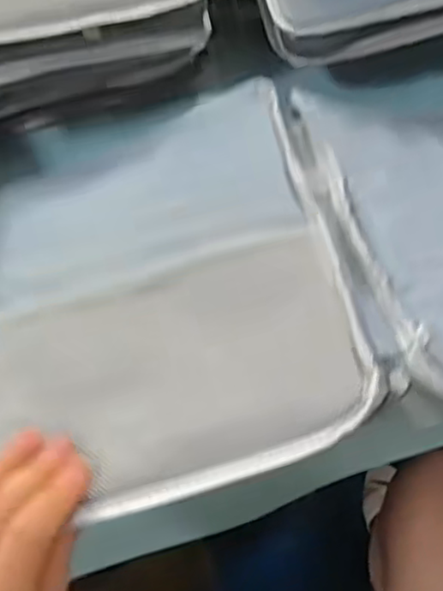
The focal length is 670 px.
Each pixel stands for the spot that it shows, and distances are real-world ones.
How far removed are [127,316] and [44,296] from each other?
0.192 feet

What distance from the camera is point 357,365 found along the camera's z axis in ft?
1.109

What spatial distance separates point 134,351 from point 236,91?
0.690 ft

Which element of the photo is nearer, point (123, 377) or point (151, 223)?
point (123, 377)

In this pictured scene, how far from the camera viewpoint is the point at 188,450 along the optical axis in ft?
1.126

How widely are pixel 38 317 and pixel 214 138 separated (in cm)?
17.1

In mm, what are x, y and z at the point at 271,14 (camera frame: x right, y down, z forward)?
(40, -198, 540)

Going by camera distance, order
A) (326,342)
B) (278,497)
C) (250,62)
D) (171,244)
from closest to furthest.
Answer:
1. (326,342)
2. (171,244)
3. (278,497)
4. (250,62)

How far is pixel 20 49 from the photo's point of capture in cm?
51.0

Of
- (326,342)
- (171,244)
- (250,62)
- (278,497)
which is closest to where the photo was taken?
(326,342)

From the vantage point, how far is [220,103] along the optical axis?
0.507 m

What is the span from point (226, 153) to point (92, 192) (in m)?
0.094

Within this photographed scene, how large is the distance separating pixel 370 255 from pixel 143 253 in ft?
0.469

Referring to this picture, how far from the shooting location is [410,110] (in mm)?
543

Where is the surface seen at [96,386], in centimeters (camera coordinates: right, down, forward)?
(-6.7, 5.3, 38.2)

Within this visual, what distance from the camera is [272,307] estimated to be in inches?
15.02

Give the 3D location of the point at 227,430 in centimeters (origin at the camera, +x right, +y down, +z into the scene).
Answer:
(0.3, 7.1, 34.4)

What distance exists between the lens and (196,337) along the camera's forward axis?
0.388 meters

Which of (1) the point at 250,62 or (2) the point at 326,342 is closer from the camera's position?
(2) the point at 326,342

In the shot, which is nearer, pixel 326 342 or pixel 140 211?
pixel 326 342

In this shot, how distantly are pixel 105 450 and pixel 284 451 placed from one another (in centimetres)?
9.3

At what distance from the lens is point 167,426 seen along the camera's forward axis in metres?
0.354

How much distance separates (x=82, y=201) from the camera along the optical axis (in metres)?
0.490
